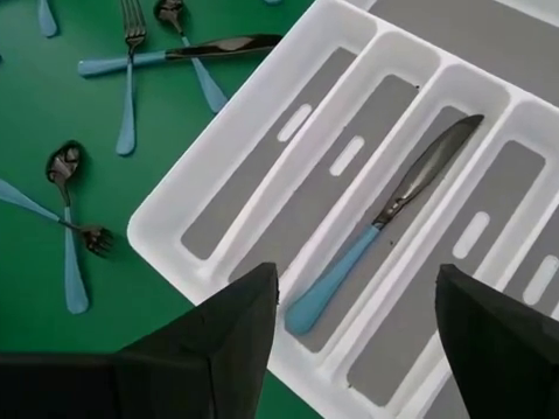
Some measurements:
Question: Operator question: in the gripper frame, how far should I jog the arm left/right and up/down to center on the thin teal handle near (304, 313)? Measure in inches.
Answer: left: 0.9; down: 4.6

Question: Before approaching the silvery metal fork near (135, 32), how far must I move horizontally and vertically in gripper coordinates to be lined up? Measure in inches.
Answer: left: 8.0; up: 3.6

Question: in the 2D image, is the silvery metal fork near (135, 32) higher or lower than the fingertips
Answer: higher

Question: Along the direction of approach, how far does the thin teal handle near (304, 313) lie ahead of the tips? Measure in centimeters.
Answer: 14.4

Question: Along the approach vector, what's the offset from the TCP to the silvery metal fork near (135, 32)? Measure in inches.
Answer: 13.2

